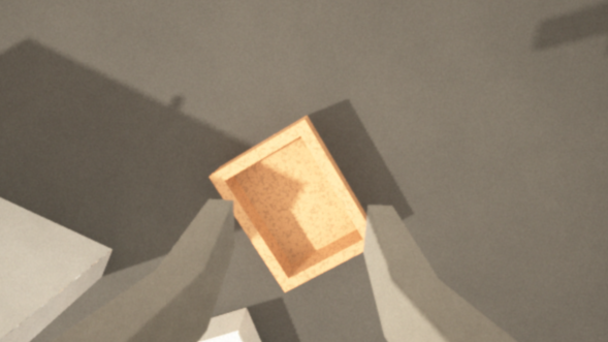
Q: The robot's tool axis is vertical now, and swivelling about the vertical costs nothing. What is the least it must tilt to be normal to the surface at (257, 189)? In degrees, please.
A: 0 degrees.
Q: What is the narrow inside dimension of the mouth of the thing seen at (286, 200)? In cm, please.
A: 4.8cm.
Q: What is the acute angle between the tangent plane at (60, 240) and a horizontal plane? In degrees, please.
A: 90 degrees.
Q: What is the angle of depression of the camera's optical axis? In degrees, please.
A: 75 degrees.
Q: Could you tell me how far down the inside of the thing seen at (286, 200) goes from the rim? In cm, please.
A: 1.7cm.
